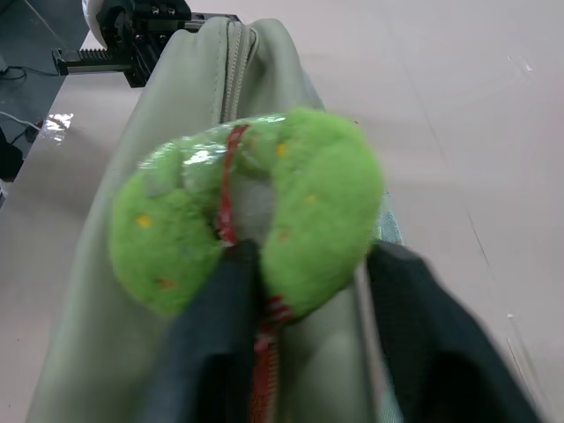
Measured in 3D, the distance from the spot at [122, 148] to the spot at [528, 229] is 31.2 centimetres.
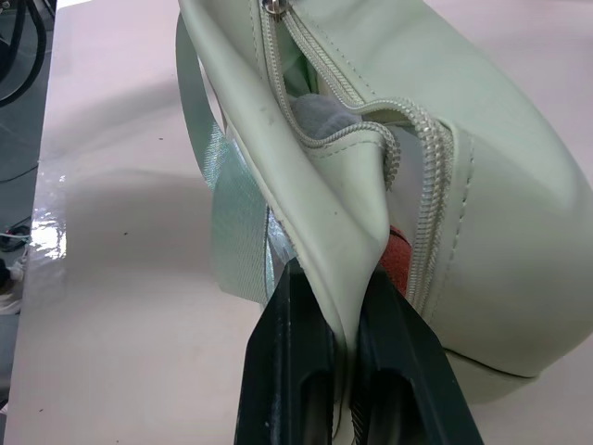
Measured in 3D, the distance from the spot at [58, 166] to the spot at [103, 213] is 8.6 centimetres.
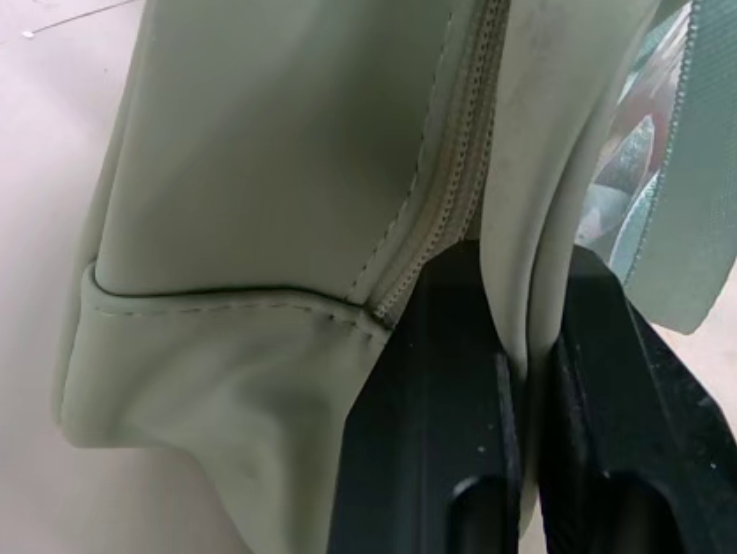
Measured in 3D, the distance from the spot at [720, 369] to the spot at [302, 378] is 15.9 centimetres.
